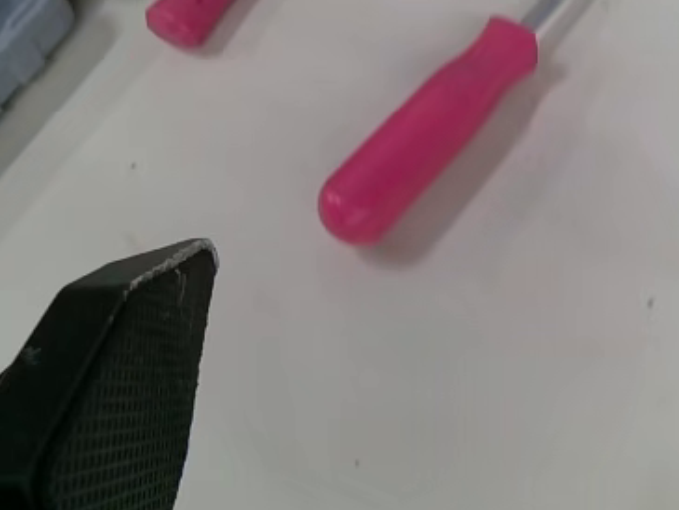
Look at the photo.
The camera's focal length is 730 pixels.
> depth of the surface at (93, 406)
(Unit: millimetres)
67 millimetres
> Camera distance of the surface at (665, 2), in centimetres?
21.6 centimetres
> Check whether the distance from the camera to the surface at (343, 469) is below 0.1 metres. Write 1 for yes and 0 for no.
0
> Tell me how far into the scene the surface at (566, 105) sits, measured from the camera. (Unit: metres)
0.209 metres
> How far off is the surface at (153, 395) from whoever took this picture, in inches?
3.1 inches
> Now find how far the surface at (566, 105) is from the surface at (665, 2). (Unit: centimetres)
5.0 centimetres
